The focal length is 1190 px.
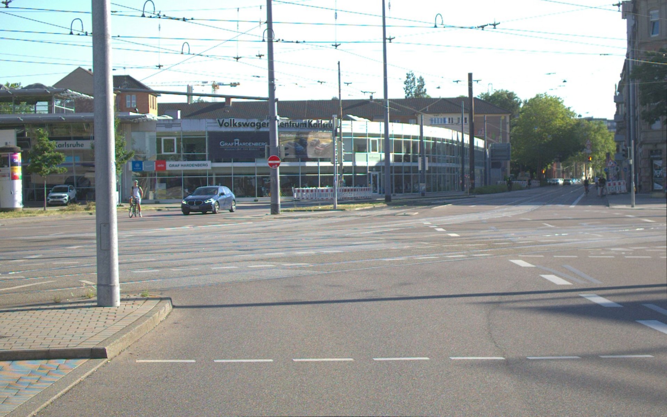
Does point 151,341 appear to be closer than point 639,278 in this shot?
Yes

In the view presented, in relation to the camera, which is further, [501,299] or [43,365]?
[501,299]

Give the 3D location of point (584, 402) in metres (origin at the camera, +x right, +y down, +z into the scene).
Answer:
(1.84, 1.43, 8.65)

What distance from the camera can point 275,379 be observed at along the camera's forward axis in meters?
9.55

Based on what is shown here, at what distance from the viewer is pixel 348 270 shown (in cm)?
2030

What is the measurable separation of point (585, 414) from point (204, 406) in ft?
8.65

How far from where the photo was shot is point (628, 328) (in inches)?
523

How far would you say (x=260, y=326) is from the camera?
13.2 meters

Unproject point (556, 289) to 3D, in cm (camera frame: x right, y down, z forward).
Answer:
(332, 125, 1758)

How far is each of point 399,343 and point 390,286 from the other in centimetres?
609

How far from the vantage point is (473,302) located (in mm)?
15779

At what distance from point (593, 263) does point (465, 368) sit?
1238cm

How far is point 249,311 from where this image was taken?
14.6 m

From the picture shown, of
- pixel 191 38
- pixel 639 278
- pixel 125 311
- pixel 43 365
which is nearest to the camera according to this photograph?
pixel 43 365

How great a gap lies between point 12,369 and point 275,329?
3.66 metres

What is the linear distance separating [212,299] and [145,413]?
7797 millimetres

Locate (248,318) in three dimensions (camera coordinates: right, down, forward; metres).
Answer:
(-0.97, 1.33, 13.91)

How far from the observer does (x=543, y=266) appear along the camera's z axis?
2124cm

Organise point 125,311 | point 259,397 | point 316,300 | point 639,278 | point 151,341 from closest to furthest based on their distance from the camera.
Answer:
1. point 259,397
2. point 151,341
3. point 125,311
4. point 316,300
5. point 639,278

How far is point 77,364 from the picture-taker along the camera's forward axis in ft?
32.9

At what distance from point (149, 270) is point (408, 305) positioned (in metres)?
7.38

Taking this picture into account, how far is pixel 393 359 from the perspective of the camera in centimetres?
1080
